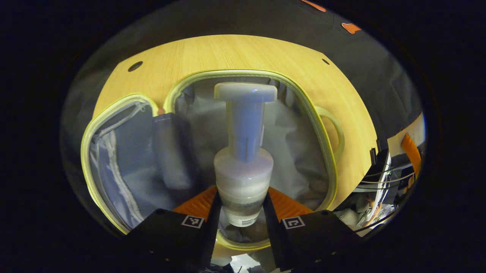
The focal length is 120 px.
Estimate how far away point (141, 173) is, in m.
0.143
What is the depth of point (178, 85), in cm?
15.6
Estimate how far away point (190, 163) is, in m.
0.153
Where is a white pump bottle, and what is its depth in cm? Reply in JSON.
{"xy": [243, 161], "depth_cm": 8.7}
